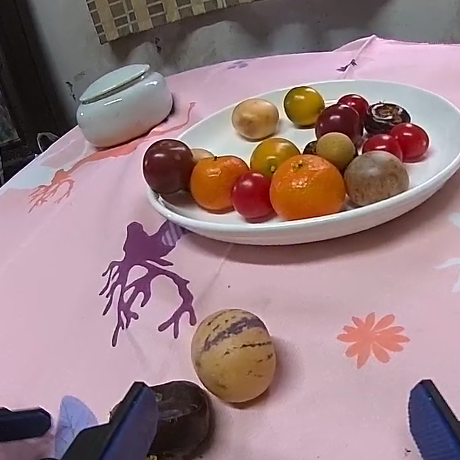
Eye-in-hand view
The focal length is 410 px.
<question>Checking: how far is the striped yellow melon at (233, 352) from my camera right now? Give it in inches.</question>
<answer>6.3</answer>
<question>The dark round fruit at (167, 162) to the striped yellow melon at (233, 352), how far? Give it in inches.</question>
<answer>6.6</answer>
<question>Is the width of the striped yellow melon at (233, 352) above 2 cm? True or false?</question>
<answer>True.</answer>
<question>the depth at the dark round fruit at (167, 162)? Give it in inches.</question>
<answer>10.6</answer>
